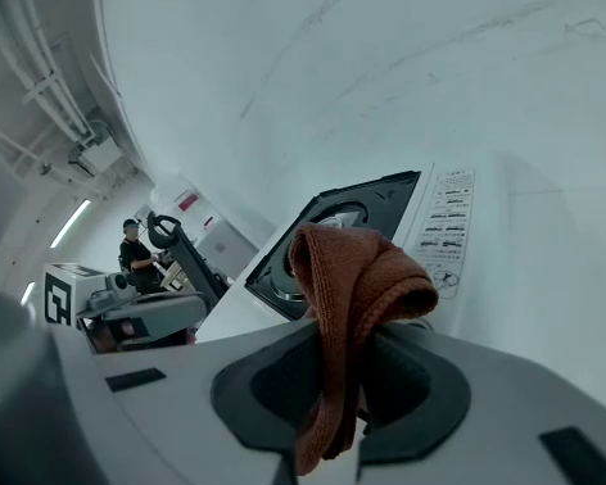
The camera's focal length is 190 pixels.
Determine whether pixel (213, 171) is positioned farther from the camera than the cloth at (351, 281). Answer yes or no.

Yes

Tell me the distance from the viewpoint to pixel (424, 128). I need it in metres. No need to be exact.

Around 0.18 m

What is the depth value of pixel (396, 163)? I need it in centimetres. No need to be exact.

Around 25 cm

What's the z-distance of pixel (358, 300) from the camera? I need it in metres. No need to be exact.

Around 0.09 m

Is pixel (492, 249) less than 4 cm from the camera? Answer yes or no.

No

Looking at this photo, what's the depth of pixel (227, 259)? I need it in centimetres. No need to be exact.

Around 145 cm

